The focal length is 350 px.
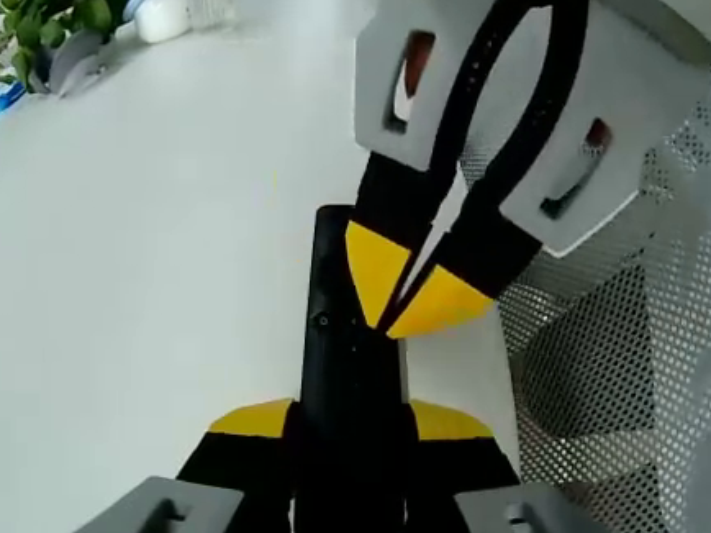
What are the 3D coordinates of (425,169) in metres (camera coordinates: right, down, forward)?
(0.017, -0.024, 0.083)

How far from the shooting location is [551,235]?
3.04 inches

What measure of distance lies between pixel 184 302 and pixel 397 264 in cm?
11.0

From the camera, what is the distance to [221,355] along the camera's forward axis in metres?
0.139

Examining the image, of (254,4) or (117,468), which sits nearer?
(117,468)

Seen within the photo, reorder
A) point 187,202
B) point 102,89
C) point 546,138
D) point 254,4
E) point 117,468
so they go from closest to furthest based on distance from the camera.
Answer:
point 546,138 → point 117,468 → point 187,202 → point 102,89 → point 254,4

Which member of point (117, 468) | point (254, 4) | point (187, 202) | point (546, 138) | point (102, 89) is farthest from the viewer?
point (254, 4)

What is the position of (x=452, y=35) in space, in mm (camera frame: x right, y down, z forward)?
(21, -49, 60)

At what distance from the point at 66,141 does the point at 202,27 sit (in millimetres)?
335

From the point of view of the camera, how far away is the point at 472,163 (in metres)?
0.233

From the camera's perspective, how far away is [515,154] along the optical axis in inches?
2.92

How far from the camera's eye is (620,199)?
0.065 metres

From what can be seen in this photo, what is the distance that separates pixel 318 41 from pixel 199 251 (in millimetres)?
367

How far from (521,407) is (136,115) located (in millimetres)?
381

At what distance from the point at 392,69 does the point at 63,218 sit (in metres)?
0.247

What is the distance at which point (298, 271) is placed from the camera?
168mm

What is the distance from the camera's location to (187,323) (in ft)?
0.481

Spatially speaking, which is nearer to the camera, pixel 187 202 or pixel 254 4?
pixel 187 202

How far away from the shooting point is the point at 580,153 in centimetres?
6.4

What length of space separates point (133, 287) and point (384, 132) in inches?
5.96

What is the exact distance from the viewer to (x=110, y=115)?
273 millimetres

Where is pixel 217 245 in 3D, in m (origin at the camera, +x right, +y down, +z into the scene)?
(-0.074, -0.011, 0.176)

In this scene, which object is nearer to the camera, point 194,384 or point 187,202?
point 194,384
